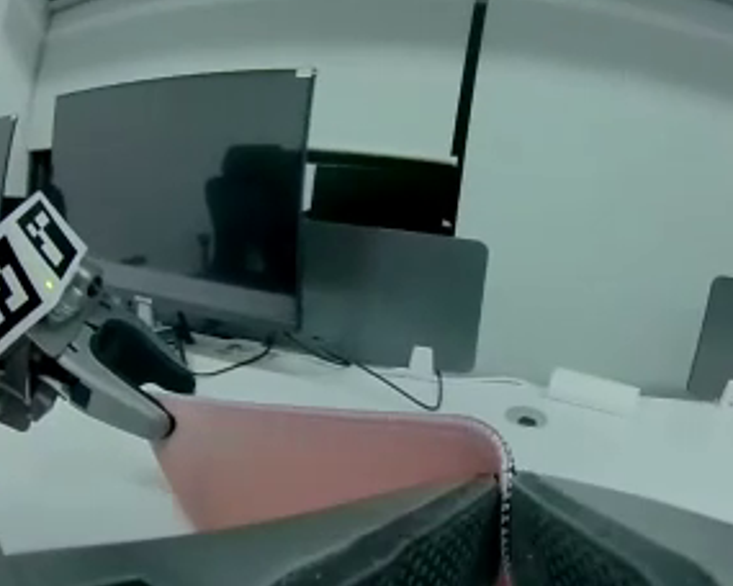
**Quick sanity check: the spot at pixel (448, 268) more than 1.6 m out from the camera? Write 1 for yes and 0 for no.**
0

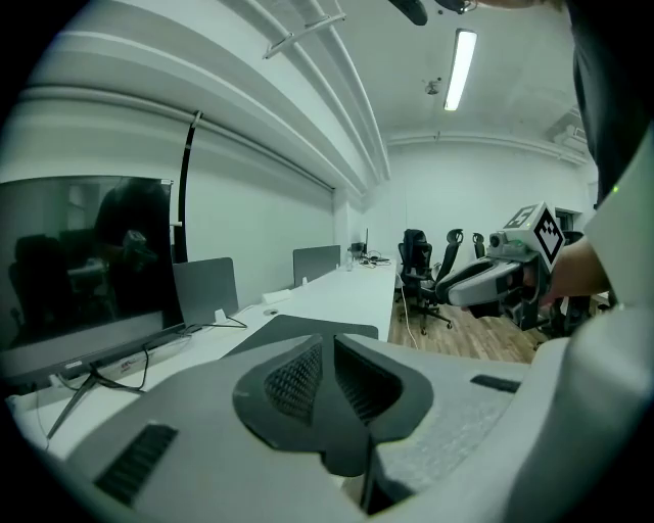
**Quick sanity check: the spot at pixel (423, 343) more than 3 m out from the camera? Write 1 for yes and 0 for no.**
0

